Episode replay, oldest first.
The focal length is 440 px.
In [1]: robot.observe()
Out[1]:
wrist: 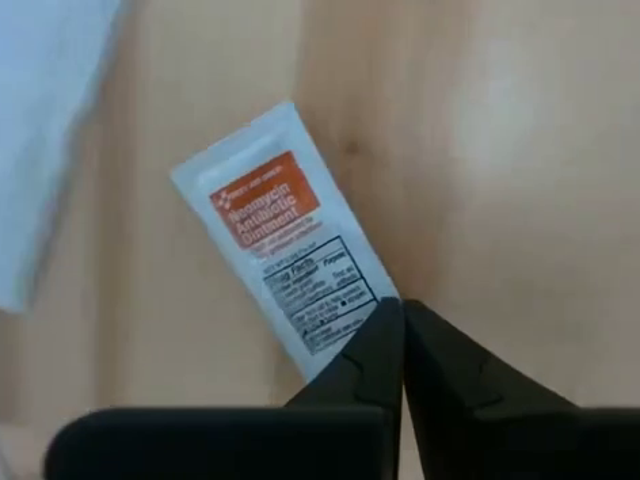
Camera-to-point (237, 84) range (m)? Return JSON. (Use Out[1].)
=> {"estimate_m": 0.104}
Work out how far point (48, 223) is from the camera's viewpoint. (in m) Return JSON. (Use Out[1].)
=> {"estimate_m": 0.109}
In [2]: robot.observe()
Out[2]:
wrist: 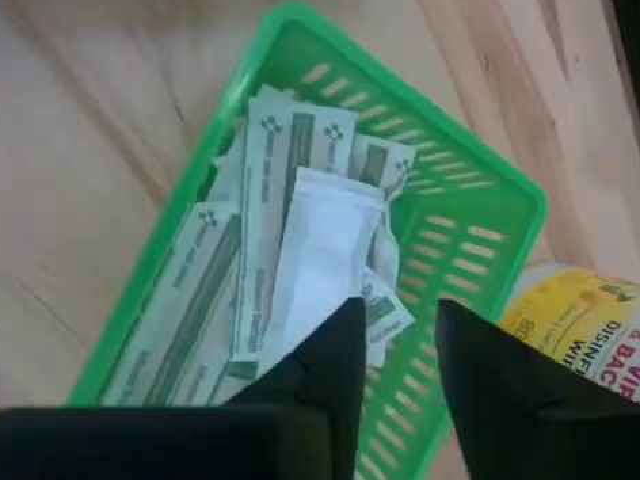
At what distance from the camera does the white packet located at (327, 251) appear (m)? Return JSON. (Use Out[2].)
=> {"estimate_m": 0.148}
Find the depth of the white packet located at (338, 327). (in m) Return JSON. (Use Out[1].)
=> {"estimate_m": 0.109}
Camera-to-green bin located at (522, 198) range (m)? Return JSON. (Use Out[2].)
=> {"estimate_m": 0.146}
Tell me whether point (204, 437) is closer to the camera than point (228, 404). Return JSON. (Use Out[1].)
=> {"estimate": true}
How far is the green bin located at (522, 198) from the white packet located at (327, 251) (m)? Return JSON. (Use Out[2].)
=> {"estimate_m": 0.070}
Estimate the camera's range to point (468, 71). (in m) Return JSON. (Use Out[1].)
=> {"estimate_m": 0.102}
